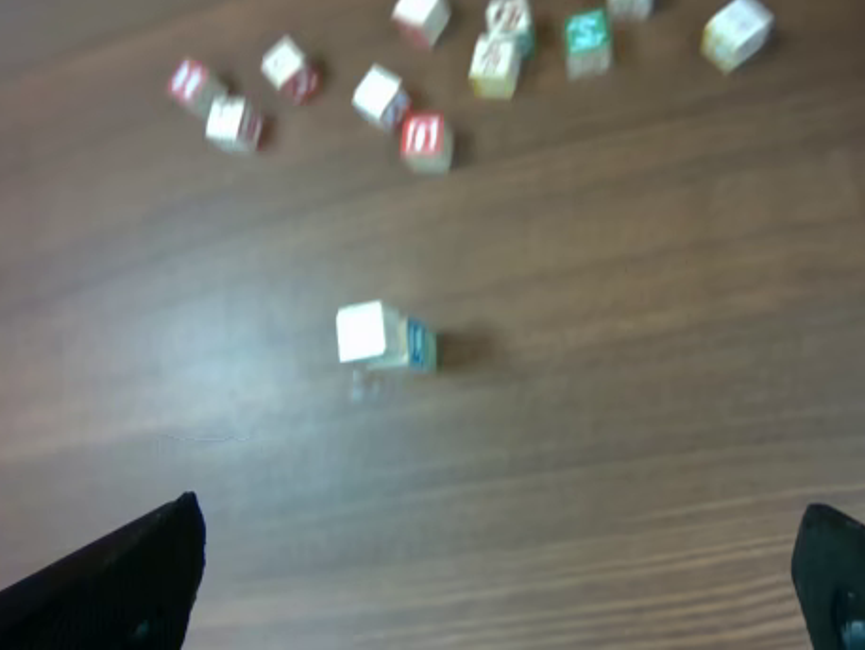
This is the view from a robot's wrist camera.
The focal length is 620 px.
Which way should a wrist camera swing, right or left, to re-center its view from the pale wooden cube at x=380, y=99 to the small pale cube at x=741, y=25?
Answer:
right
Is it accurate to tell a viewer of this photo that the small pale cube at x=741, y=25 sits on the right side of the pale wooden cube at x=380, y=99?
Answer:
yes
